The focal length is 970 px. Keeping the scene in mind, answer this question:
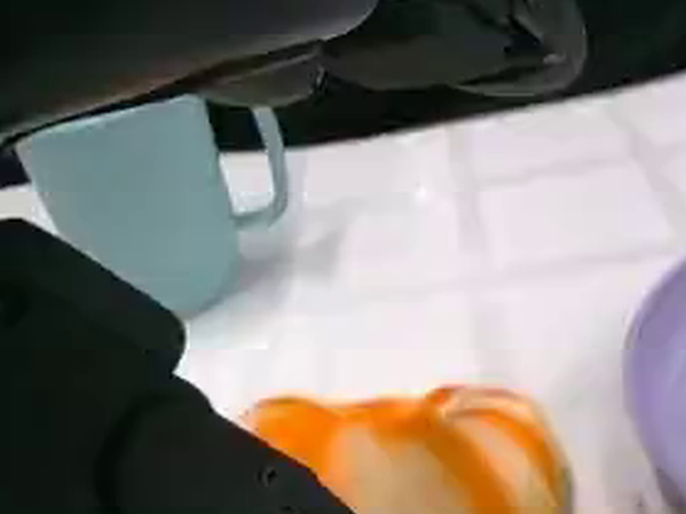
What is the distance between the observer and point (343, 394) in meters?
0.349

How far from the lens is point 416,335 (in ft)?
1.216

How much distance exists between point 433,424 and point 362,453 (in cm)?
2.3

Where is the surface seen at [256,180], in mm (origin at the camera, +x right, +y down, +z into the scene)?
(-46, -41, 532)

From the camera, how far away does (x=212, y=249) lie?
41.3cm

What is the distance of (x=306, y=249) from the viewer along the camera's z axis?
0.453m

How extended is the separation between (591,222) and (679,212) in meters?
0.037

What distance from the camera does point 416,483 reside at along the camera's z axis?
0.244 m

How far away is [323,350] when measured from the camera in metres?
0.377

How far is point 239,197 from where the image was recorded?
515 mm

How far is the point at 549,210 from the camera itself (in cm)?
43.6

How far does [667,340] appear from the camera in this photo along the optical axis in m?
0.302

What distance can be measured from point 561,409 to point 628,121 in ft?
0.757

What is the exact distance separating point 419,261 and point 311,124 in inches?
9.01

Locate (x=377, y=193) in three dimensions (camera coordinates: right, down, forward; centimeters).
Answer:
(1.8, -3.2, 49.1)

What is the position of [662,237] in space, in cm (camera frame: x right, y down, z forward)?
(13.1, -0.8, 39.2)
